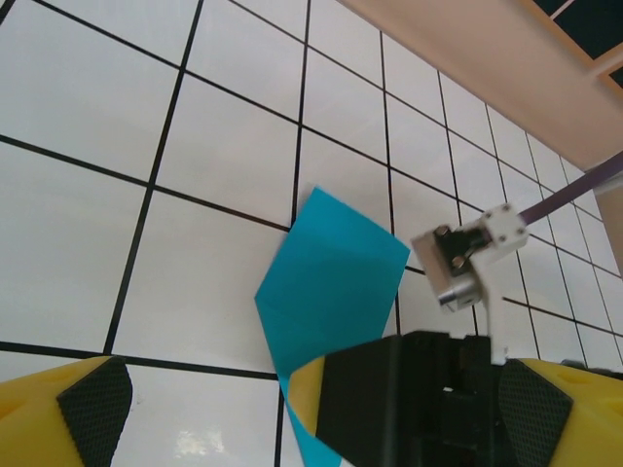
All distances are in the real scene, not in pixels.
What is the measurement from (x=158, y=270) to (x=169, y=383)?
0.061 meters

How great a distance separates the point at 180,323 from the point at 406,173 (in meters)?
0.262

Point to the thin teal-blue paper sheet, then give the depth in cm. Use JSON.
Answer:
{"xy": [331, 282], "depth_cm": 28.1}

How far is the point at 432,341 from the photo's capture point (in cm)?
17.0

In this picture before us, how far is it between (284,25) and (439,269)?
0.281 meters

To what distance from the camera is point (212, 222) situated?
24.6 centimetres

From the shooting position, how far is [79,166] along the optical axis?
0.213m

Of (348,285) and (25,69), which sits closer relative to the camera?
(25,69)

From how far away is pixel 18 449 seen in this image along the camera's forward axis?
0.201 feet

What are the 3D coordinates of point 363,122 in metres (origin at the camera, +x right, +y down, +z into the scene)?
(0.052, -0.110, 0.372)

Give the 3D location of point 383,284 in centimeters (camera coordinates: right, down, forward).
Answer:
(5.8, 3.9, 30.7)

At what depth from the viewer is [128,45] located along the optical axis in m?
0.258

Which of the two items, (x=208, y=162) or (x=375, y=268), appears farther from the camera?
(x=375, y=268)

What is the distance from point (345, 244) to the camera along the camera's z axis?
0.301 meters

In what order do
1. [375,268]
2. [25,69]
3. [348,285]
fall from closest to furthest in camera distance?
[25,69]
[348,285]
[375,268]

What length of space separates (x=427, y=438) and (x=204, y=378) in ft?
0.386

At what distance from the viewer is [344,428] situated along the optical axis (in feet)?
0.546

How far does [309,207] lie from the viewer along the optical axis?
292mm
